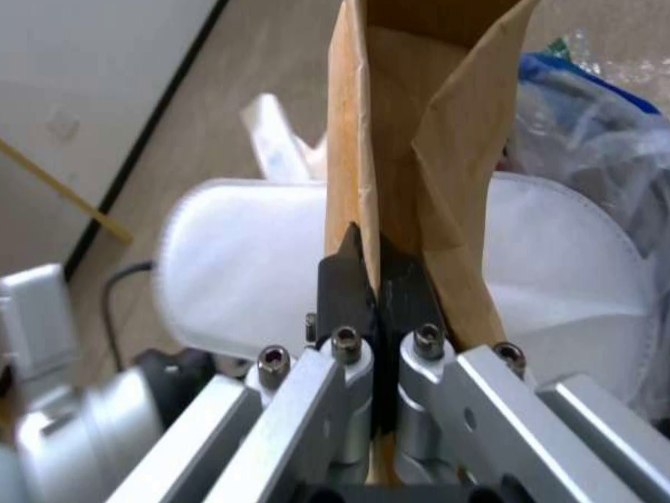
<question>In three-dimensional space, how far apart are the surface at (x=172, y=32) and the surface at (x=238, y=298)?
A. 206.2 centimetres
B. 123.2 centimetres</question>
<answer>A</answer>
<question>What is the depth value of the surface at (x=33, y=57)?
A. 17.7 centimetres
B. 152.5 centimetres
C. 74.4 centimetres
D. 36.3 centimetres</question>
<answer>B</answer>
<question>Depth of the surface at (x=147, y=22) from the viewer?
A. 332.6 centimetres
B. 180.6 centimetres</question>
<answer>B</answer>
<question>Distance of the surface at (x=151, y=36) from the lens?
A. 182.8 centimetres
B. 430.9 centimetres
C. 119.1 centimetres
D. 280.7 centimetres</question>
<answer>A</answer>
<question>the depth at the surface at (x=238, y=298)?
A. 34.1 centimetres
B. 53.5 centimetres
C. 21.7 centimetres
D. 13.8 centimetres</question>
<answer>C</answer>
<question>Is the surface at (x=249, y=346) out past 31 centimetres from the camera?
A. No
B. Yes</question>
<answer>A</answer>
